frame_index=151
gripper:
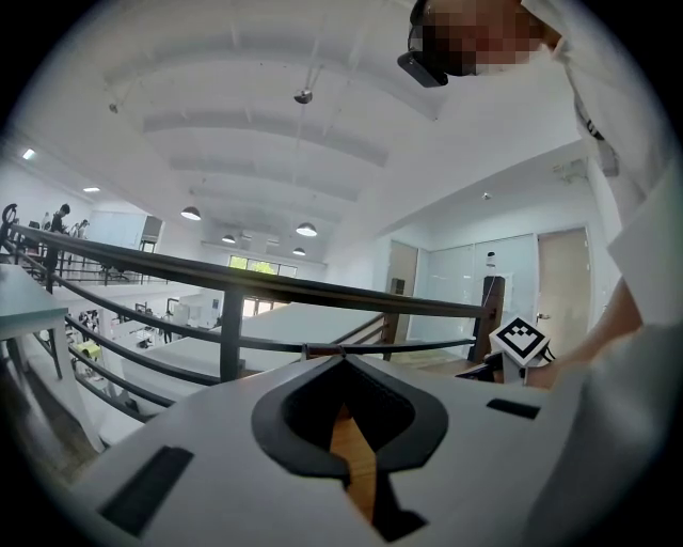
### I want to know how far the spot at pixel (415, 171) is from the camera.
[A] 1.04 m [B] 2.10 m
B

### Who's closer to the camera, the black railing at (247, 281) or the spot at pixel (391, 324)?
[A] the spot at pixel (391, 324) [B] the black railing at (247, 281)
B

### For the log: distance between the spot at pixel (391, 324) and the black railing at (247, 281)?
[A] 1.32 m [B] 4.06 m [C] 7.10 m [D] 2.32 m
D

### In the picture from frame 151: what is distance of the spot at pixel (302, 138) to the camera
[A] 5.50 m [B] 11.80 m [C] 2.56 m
C

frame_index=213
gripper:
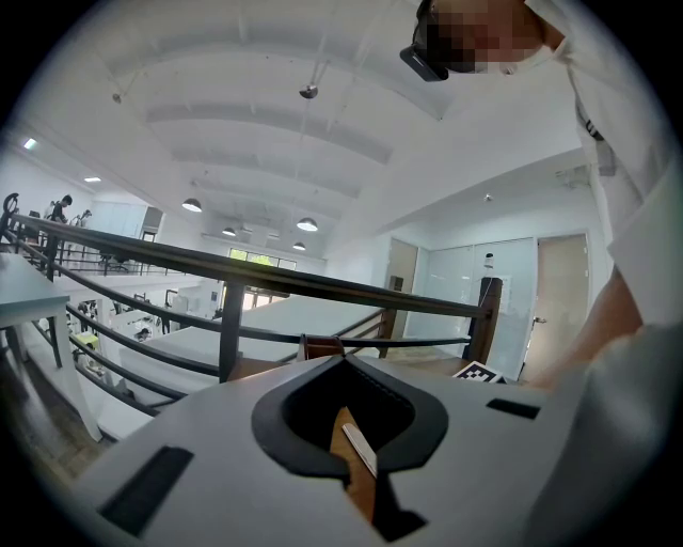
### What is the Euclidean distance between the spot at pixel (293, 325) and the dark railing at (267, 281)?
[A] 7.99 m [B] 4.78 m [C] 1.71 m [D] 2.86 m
C

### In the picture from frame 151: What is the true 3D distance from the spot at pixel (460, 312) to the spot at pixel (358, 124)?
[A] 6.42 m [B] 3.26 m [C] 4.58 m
B

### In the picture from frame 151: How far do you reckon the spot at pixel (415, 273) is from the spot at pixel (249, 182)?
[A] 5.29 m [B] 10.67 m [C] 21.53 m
A

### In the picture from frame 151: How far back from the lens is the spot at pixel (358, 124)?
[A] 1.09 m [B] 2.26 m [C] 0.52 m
B

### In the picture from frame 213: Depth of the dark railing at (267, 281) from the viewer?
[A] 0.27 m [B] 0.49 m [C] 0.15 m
B

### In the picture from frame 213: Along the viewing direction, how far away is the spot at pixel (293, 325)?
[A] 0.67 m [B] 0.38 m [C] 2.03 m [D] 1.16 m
C

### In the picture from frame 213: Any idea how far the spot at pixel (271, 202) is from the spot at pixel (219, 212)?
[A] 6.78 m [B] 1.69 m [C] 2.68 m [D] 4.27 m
C

